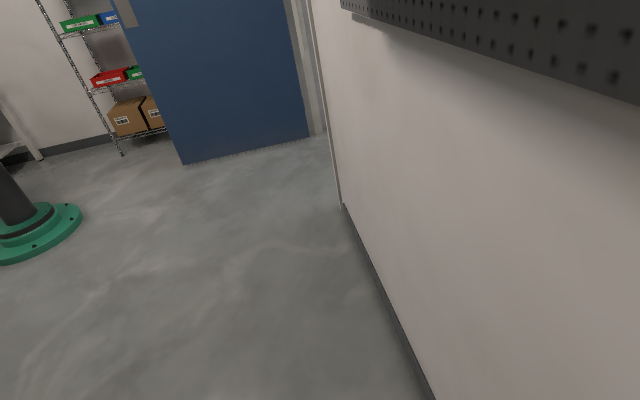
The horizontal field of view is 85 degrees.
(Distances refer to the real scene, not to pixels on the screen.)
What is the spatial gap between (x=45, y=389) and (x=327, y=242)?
47.50 inches

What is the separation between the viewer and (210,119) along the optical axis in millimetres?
2456

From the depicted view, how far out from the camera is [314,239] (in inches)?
66.50

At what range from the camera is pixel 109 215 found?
86.67 inches

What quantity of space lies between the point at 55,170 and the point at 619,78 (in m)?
3.690

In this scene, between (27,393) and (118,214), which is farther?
(118,214)

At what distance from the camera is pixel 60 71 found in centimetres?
293.7

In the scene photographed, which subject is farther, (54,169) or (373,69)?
(54,169)

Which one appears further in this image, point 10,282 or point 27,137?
point 27,137

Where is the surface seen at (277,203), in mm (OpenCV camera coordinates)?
(-244, 20, 1998)

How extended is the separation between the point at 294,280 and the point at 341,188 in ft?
1.664

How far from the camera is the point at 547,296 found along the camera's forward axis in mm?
374

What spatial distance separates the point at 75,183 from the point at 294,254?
209.8 cm

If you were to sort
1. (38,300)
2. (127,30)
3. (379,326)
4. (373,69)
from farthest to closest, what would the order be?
(127,30) > (38,300) > (379,326) > (373,69)

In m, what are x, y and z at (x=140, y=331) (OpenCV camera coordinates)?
(-0.726, 0.532, 1.405)

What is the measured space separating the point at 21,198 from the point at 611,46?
261.0 centimetres

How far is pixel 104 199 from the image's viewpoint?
94.09 inches

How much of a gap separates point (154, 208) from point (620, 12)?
232.4 centimetres

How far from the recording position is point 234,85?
235.8 cm

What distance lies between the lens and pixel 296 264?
1.570 metres

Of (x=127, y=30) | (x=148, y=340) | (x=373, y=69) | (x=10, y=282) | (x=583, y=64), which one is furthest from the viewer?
(x=127, y=30)

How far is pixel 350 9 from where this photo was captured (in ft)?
2.440

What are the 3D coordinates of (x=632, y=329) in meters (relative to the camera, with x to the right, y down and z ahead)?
(0.252, 0.104, 0.280)
